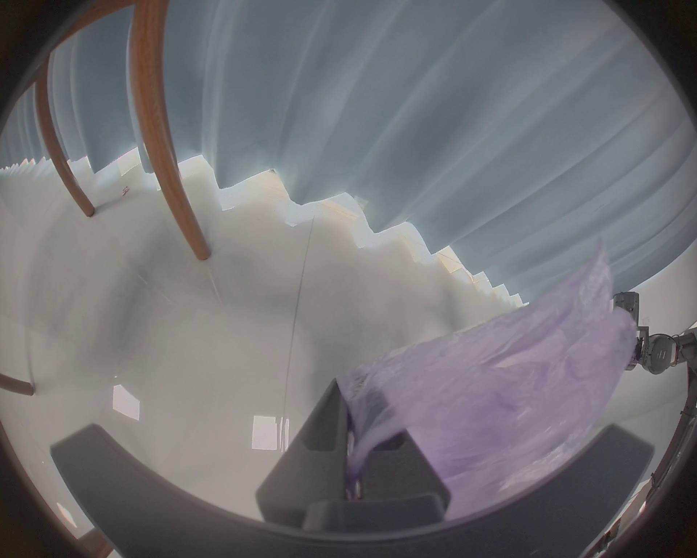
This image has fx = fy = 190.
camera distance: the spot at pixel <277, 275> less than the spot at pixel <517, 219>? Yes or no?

Yes

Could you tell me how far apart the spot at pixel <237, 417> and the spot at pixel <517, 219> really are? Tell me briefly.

Around 76.3 cm.

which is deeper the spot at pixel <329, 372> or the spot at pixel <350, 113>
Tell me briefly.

Probably the spot at pixel <329, 372>.

